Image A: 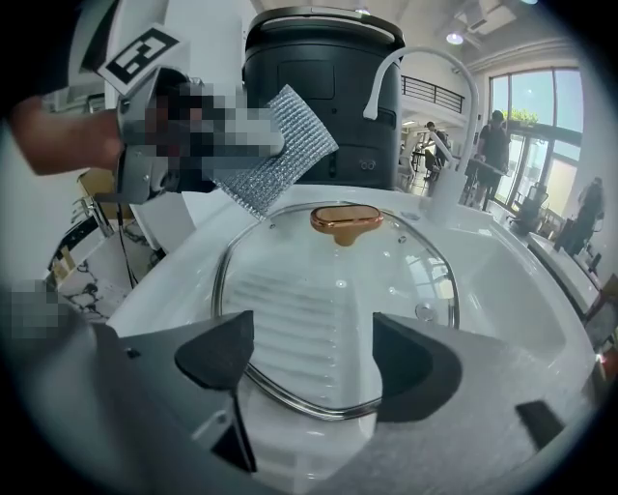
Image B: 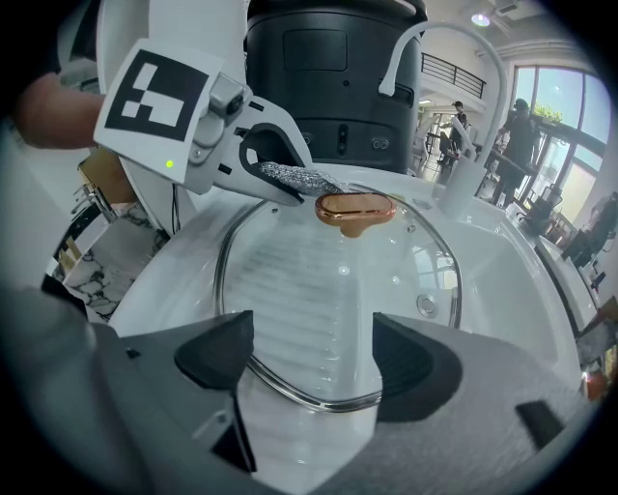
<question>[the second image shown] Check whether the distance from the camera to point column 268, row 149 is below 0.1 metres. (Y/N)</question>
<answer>N</answer>
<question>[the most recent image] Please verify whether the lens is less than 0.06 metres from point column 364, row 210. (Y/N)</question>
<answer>N</answer>
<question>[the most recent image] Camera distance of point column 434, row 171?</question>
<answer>2.333 metres</answer>
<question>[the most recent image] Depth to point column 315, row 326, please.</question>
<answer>0.137 metres</answer>
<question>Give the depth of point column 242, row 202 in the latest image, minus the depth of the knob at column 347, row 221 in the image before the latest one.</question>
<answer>0.126 metres</answer>
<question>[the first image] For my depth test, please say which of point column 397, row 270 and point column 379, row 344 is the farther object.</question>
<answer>Point column 397, row 270</answer>
